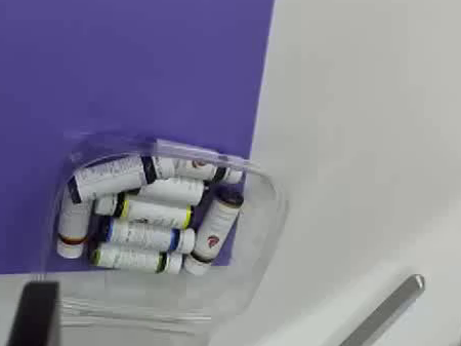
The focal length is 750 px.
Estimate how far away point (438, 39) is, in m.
0.57
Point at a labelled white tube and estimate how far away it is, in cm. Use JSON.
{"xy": [114, 257], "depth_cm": 61.1}
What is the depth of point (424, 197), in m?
0.67
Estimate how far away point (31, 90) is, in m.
0.55
